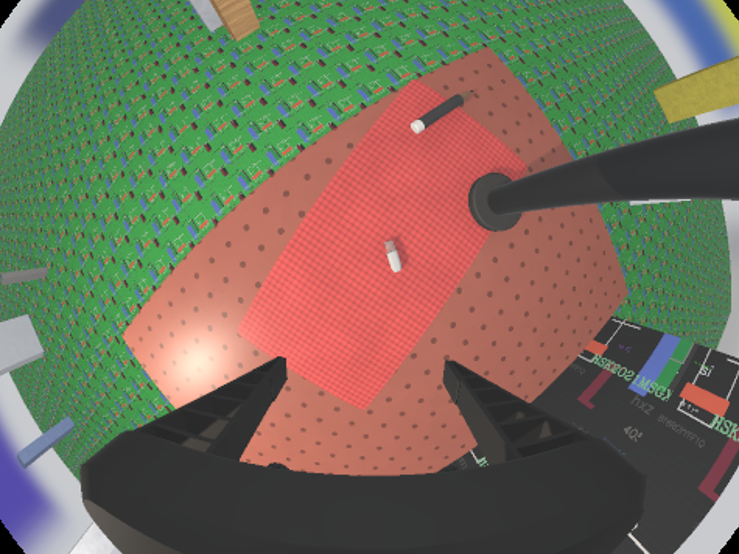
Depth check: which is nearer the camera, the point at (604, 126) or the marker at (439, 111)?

the marker at (439, 111)

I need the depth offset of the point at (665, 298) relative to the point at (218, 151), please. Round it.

about 12 inches

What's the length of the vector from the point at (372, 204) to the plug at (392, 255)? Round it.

about 3 inches

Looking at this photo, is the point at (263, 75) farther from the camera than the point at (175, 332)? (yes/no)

yes

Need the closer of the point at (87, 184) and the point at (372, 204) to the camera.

the point at (372, 204)

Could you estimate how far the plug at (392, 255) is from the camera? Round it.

about 15 inches

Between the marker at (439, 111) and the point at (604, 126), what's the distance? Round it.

about 75 inches

